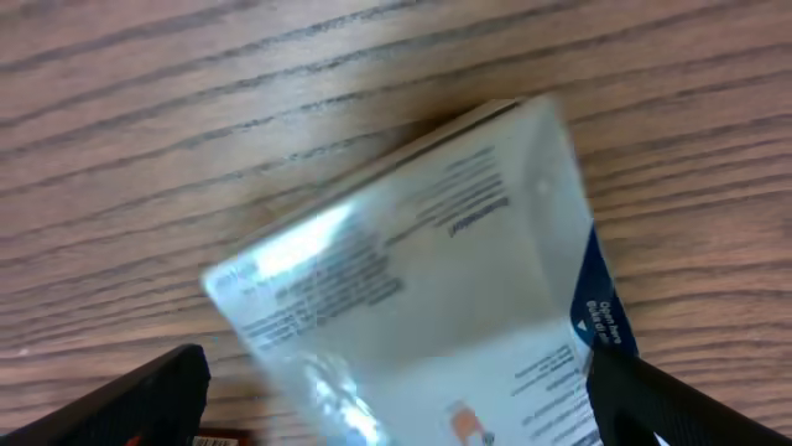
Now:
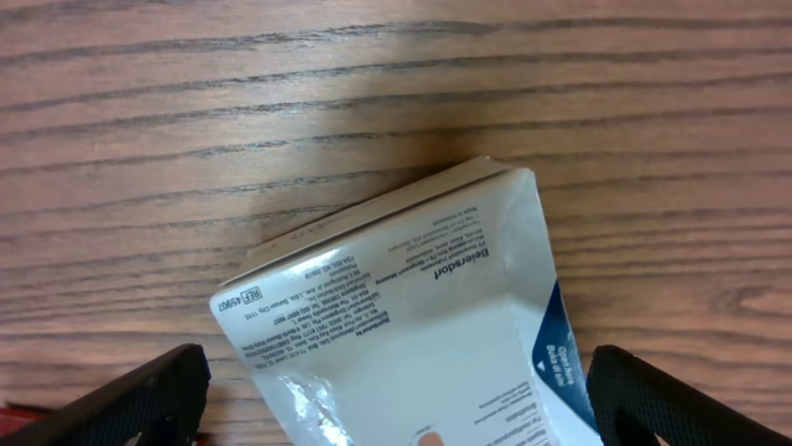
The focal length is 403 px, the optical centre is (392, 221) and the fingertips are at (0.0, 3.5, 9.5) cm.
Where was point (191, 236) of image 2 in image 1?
[194, 232]
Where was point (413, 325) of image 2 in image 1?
[431, 290]
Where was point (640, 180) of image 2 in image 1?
[679, 96]
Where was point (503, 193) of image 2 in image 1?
[521, 126]
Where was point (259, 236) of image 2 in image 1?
[261, 221]
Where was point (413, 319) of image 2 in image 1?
[431, 283]
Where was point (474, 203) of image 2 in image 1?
[489, 143]
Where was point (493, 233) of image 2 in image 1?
[513, 177]
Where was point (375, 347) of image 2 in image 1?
[390, 317]
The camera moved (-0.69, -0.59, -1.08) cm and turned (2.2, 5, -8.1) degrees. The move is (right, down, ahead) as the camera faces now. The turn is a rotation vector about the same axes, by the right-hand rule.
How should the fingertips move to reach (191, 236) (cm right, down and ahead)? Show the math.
In image 1: (194, 232)
Lens distortion: small
With the camera's turn undone = (194, 232) rotated by (-2.2, -5, 8.1) degrees = (148, 216)
Parallax in x = 148 − 191 = -43 px
Pixels from centre = 148 − 392 = -244 px
Depth = (focal length × move right − pixels from centre × move ahead) ÷ parallax = (403 × (-0.69) − (-244) × (-1.08)) ÷ (-43) = (-278.07 − 263.52) ÷ (-43) = -541.59 ÷ (-43) = 12.6 cm
Right of the camera = (x − centre x) × depth ÷ focal length = (191 − 392) × 12.6 ÷ 403 = -6.3 cm
Down from the camera = (y − centre y) × depth ÷ focal length = (236 − 221) × 12.6 ÷ 403 = 0.5 cm
From the fingertips = (right, down, depth) − fingertips = (-6.3, 0.5, 12.6) − (0.0, 3.5, 9.5) = (-6.3, -3.0, 3.1) cm
Would the fingertips close on that exact spot? no
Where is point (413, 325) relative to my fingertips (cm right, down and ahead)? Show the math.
In image 1: (431, 290)
Lens distortion: small
With the camera's turn undone = (431, 290) rotated by (-2.2, -5, 8.1) degrees = (385, 308)
Parallax in x = 385 − 413 = -28 px
Pixels from centre = 385 − 392 = -7 px
Depth = (focal length × move right − pixels from centre × move ahead) ÷ parallax = (403 × (-0.69) − (-7) × (-1.08)) ÷ (-28) = (-278.07 − 7.56) ÷ (-28) = -285.63 ÷ (-28) = 10.2 cm
Right of the camera = (x − centre x) × depth ÷ focal length = (413 − 392) × 10.2 ÷ 403 = 0.5 cm
Down from the camera = (y − centre y) × depth ÷ focal length = (325 − 221) × 10.2 ÷ 403 = 2.6 cm
From the fingertips = (right, down, depth) − fingertips = (0.5, 2.6, 10.2) − (0.0, 3.5, 9.5) = (0.5, -0.9, 0.7) cm
Would the fingertips close on that exact spot? maybe
